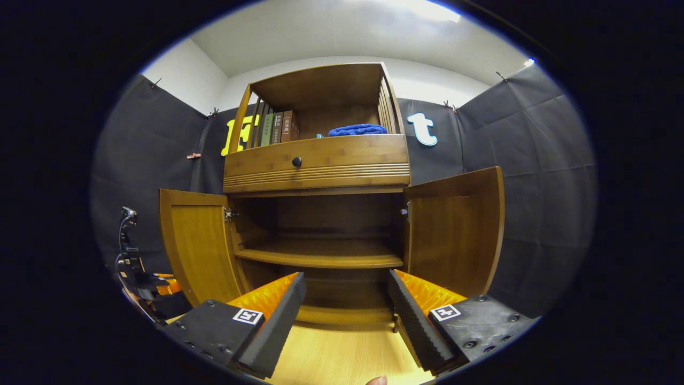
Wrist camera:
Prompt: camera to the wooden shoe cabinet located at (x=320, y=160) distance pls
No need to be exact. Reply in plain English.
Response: The depth is 42 centimeters.

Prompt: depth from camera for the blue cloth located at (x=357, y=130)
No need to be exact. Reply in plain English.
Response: Somewhere near 51 centimeters.

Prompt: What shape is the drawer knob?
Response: The drawer knob is round.

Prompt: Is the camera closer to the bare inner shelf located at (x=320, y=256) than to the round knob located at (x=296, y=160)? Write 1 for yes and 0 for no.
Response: 0

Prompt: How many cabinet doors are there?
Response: There are two cabinet doors.

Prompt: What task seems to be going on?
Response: Opening or closing a cabinet

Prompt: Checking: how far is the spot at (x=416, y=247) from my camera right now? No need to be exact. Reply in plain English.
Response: It's 35 centimeters away.

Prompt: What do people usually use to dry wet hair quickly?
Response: A hair dryer

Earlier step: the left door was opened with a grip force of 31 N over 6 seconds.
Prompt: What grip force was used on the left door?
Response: 31 N

